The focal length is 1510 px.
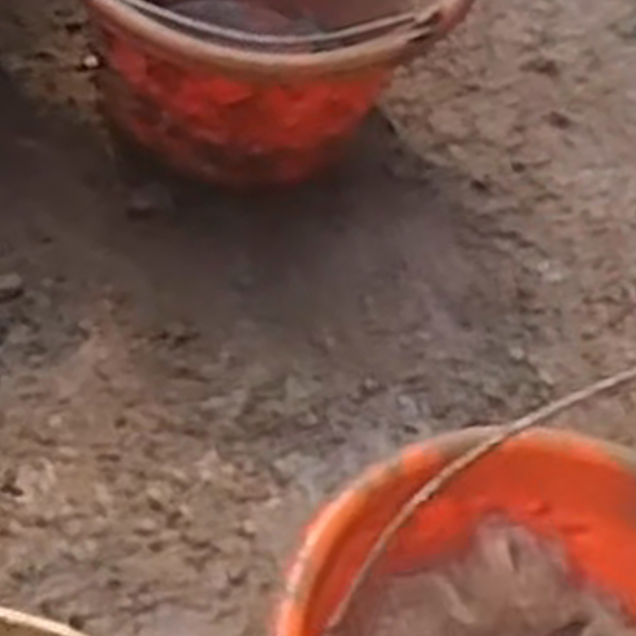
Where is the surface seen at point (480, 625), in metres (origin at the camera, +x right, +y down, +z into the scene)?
(0.071, 0.134, 0.691)

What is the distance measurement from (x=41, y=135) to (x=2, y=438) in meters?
0.209

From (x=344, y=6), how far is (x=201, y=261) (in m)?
0.205

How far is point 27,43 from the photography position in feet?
3.171

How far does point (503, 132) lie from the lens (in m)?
0.985

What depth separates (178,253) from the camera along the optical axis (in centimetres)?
87.9

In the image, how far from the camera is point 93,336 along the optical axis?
0.837 meters

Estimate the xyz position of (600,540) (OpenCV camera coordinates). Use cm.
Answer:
(12.6, 9.9, 70.8)

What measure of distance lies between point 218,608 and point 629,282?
13.01 inches

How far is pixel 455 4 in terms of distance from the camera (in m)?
0.804

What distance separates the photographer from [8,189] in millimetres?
885

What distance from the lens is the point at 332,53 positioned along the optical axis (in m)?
0.765

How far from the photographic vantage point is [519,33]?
102.5 cm

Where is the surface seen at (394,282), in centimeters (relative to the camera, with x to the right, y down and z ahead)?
(4.4, -2.1, 89.4)

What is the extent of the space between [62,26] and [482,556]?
1.552ft

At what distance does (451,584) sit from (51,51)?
0.464 m

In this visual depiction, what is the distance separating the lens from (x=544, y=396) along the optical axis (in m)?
0.874

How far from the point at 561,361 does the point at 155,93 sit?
279mm
